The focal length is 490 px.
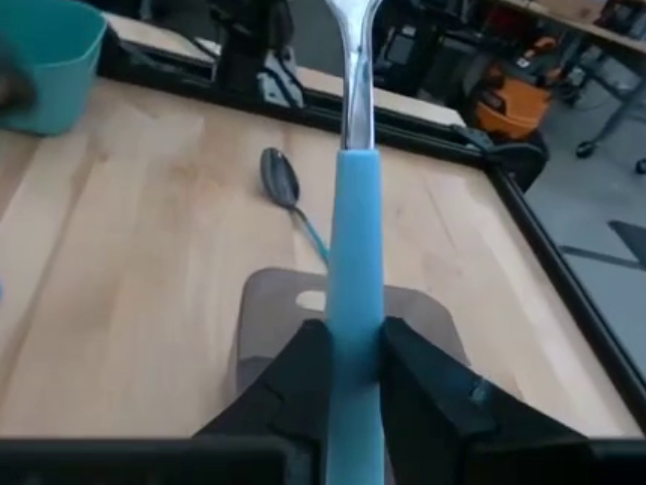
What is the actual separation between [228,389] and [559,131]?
12.628 feet

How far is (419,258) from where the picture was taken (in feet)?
1.63

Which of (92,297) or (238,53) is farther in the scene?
(238,53)

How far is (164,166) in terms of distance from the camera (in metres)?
0.47

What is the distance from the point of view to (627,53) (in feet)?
10.51

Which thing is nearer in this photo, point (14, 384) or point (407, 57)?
point (14, 384)

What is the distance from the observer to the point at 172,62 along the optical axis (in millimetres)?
594

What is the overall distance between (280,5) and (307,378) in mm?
535

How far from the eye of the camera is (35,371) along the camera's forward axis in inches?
11.04

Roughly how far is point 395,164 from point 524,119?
272.7 centimetres

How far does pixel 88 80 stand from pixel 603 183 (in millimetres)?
3418

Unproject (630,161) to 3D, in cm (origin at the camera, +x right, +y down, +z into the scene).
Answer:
(223.8, -58.7, 365.7)

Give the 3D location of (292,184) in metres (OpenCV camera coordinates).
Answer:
(-0.031, -0.058, 0.493)

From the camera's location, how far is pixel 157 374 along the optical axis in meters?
0.31

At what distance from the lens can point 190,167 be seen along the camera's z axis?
1.565 ft

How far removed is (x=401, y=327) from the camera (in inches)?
3.97

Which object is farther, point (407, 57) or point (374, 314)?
point (407, 57)
